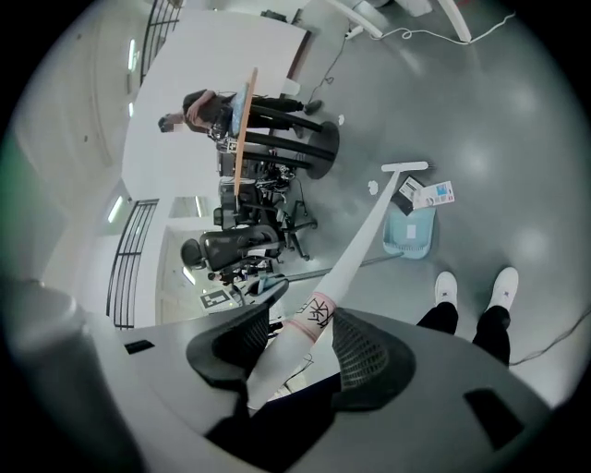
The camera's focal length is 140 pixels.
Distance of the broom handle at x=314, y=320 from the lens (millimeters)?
Looks like 96 millimeters.
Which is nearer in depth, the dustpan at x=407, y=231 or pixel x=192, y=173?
The dustpan at x=407, y=231, I think.
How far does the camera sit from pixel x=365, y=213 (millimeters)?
It's roughly 869 millimeters from the lens.
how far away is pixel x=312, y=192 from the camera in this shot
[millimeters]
1436 millimeters from the camera.
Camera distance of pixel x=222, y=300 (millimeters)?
Around 243 millimeters.
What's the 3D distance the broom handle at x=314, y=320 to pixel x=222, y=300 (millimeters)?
Looks like 229 millimeters.
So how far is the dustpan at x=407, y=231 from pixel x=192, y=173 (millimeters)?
Estimated: 4089 millimeters.
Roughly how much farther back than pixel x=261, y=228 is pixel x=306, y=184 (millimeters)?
It's 373 millimeters deeper.
